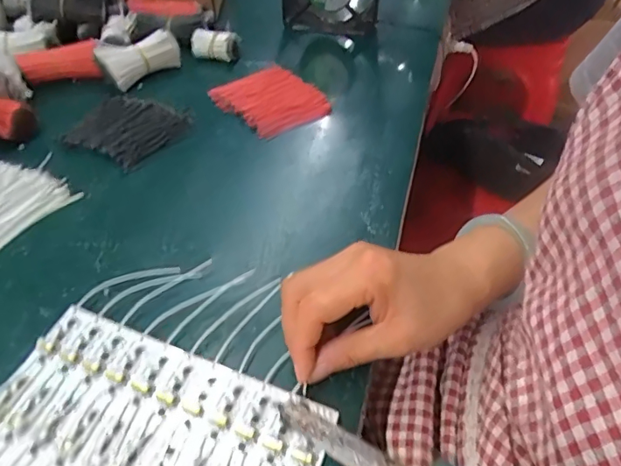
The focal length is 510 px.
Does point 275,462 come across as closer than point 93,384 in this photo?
Yes

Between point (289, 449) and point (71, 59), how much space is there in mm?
485

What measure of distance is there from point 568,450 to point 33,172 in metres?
0.454

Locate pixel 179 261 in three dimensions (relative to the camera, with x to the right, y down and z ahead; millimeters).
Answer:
(-101, 22, 393)

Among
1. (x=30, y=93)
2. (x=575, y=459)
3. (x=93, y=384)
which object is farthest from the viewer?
(x=30, y=93)

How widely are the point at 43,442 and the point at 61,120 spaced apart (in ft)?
1.153

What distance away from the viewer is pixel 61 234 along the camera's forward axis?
0.411 metres

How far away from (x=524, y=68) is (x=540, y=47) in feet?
0.199

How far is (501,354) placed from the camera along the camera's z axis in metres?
0.339

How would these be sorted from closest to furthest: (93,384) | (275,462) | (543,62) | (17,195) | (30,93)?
(275,462)
(93,384)
(17,195)
(30,93)
(543,62)

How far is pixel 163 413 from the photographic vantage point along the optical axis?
0.302 metres

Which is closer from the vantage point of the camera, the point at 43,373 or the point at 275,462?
the point at 275,462

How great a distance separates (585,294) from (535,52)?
4.065 ft

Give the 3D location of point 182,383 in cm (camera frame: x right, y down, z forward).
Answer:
(-8.0, 9.3, 31.6)

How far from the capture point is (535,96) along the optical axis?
1.328m

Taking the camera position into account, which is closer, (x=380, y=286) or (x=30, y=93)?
(x=380, y=286)

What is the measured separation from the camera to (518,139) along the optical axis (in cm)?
82.6

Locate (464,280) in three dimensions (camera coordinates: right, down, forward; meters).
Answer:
(0.097, 0.030, 0.321)

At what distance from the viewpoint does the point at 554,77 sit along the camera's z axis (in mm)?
1317

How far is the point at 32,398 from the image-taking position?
30.9 centimetres

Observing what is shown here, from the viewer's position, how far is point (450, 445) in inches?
13.02

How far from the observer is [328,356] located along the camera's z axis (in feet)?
1.021

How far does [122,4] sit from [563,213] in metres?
0.573
